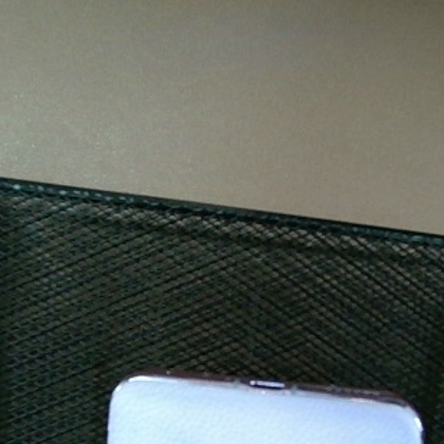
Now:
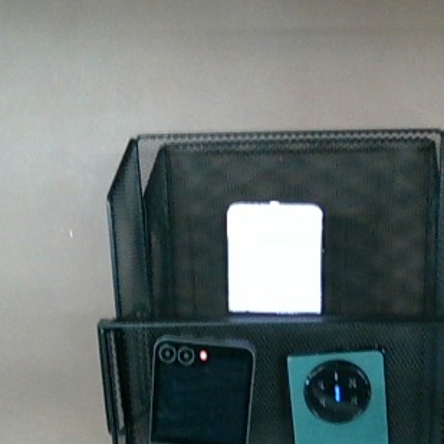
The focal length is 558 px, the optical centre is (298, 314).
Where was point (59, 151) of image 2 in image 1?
out of view
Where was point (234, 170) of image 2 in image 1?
[152, 269]
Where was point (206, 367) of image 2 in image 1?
out of view
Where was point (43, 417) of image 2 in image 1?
out of view
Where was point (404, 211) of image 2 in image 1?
out of view
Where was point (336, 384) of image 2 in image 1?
out of view
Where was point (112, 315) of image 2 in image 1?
out of view
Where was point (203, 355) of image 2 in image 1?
out of view
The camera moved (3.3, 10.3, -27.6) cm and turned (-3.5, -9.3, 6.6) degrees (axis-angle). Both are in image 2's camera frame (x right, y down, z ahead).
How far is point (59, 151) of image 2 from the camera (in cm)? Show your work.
Same point in image 1: out of view, so can't triangulate
Depth: about 51.0 cm
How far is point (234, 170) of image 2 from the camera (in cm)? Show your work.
Same point in image 1: (152, 269)
Lens distortion: small
Without the rotation = (152, 269) rotated by (3.5, 9.3, -6.6) degrees = (239, 248)
Shift in y = 248 - 170 = 78 px
Pixels from centre = 248 - 314 = -66 px
Depth = (focal length * move down - pixels from centre * move ahead) / shift = (558 * 10.3 - (-66) * (-27.6)) / 78 = (5747.4 - 1821.6) / 78 = 3925.8 / 78 = 50.3 cm
